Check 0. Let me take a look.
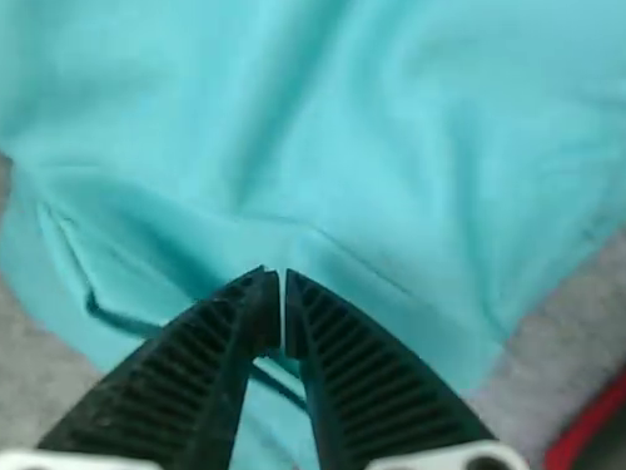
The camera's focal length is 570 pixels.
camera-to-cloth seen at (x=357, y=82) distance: 134 millimeters
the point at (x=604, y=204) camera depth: 150 millimeters
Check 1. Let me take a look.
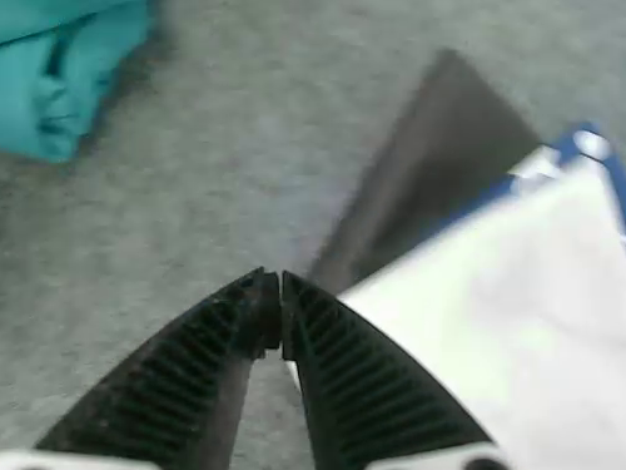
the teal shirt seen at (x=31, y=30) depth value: 215 millimeters
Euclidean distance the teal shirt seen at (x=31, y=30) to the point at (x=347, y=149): 140 millimeters
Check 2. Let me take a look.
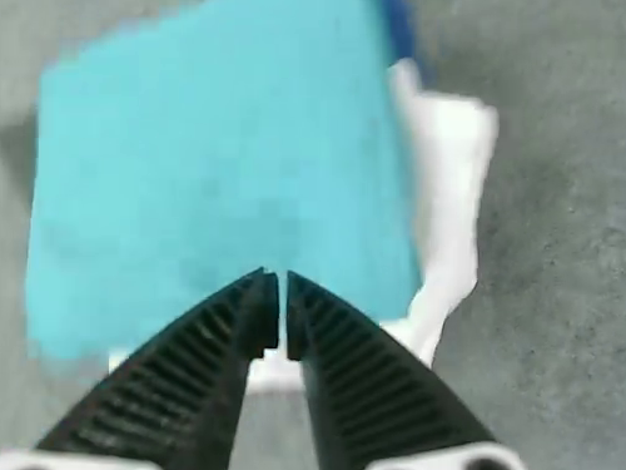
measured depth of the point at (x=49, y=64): 320 millimeters
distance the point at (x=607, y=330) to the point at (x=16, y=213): 325 millimeters
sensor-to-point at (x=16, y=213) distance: 317 millimeters
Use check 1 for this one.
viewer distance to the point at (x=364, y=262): 240 millimeters
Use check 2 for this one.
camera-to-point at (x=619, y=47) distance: 305 millimeters
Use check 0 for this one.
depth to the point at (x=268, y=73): 129 millimeters
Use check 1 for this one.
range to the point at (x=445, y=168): 247 millimeters
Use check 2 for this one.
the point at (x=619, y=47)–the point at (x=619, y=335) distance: 154 millimeters
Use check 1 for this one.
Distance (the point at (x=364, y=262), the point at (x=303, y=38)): 105 millimeters
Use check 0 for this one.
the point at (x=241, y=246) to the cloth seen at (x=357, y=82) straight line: 51 millimeters
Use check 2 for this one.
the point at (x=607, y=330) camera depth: 300 millimeters
